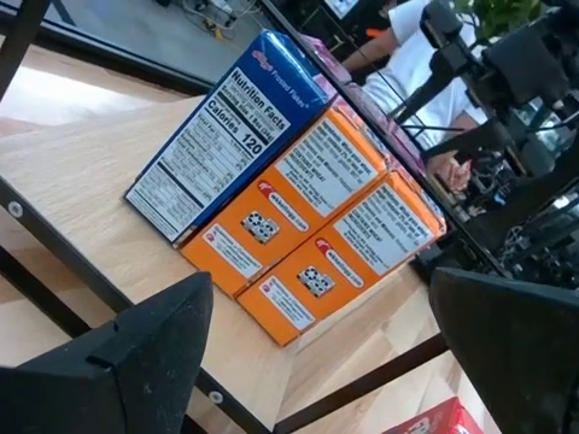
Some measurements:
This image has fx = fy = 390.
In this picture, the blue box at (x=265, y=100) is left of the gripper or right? left
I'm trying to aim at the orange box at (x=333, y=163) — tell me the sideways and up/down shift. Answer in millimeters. right 12mm, up 18mm
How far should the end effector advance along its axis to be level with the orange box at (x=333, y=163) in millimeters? 81mm
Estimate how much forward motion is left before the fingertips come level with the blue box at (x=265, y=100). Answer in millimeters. 84mm
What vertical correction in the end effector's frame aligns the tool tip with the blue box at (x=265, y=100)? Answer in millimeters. up 46mm
